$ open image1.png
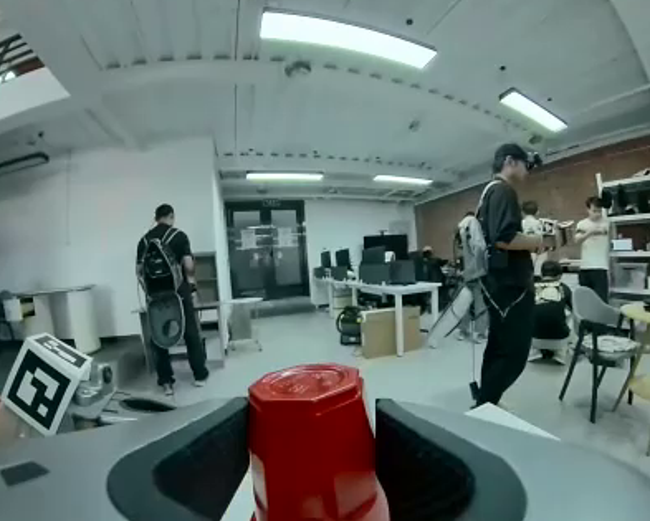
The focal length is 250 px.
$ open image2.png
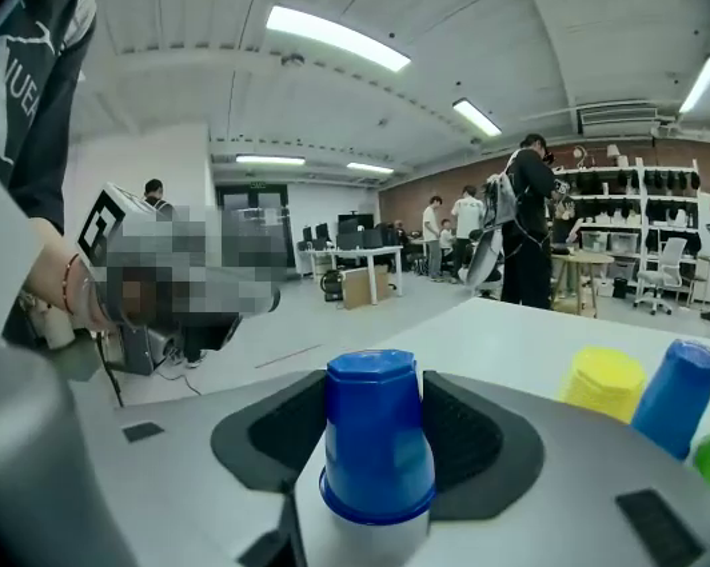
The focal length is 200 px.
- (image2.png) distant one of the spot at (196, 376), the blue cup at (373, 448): the spot at (196, 376)
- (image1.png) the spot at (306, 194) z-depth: 4.99 m
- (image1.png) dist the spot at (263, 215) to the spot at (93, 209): 3.03 m
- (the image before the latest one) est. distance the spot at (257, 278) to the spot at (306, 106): 3.29 m
